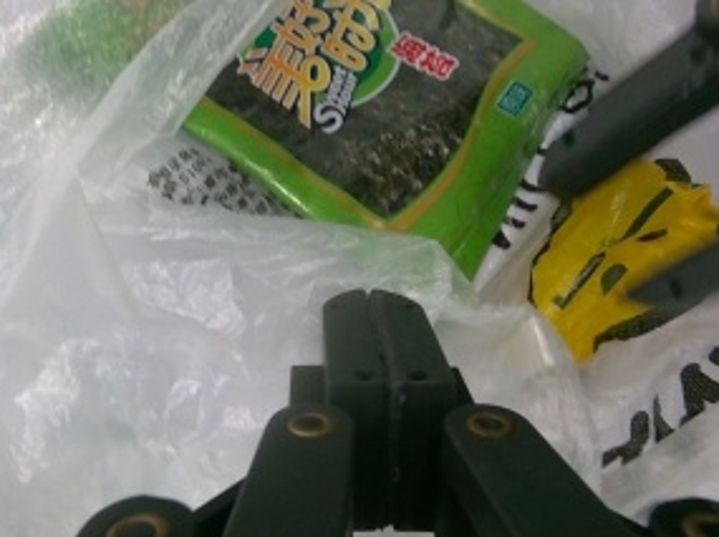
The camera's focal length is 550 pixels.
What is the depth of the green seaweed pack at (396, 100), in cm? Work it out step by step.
True size ≈ 8.7 cm
Edge pixels: (263, 30), (520, 165)
Size in the image = sqrt((520 - 263)^2 + (165 - 30)^2) = 290 px
Distance from the camera = focal length * true size / size in the image = 550 * 8.7 / 290 = 16.5 cm
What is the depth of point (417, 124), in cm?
15.9
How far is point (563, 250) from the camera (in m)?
0.157
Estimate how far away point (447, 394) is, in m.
0.076
